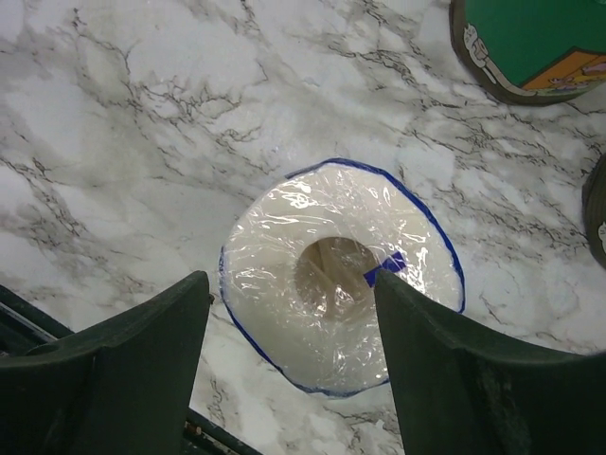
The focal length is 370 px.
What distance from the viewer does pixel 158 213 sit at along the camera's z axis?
0.941 feet

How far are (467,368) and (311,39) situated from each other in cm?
26.6

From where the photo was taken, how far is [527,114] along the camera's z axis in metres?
0.26

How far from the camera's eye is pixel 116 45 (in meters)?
0.28

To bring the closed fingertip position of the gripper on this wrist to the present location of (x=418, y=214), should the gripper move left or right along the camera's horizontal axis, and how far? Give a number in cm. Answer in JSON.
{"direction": "right", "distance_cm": 5.6}

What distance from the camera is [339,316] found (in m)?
0.17

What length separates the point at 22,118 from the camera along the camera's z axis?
11.44 inches

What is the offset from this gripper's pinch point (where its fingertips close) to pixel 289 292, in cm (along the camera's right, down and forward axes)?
(-0.1, 0.9, 1.8)

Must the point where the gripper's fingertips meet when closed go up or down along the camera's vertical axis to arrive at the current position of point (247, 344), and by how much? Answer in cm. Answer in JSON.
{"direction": "down", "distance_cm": 6.9}

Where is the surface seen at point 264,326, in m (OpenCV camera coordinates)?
(-0.019, 0.044, 0.170)

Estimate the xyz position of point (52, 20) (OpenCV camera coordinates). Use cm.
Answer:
(-19.6, -16.1, 28.4)

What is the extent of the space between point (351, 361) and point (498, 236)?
0.545 ft

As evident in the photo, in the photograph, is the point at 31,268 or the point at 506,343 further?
the point at 31,268

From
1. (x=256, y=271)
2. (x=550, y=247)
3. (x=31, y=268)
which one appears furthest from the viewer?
(x=31, y=268)

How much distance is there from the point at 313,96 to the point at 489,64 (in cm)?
11.8

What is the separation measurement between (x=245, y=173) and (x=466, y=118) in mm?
166

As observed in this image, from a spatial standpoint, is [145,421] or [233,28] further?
[233,28]

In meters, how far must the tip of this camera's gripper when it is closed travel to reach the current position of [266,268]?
0.02

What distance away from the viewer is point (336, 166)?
16.2 cm

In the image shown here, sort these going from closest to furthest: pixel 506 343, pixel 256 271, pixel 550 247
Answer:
pixel 506 343 < pixel 256 271 < pixel 550 247

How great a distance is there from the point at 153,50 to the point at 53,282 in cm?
20.0

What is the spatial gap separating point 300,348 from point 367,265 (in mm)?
48

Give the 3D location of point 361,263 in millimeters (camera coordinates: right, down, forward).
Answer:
(25, 15, 165)

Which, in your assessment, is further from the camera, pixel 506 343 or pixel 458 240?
pixel 458 240

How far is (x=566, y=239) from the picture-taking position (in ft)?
0.87

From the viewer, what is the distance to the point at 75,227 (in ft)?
0.96

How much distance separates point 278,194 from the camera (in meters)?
0.17
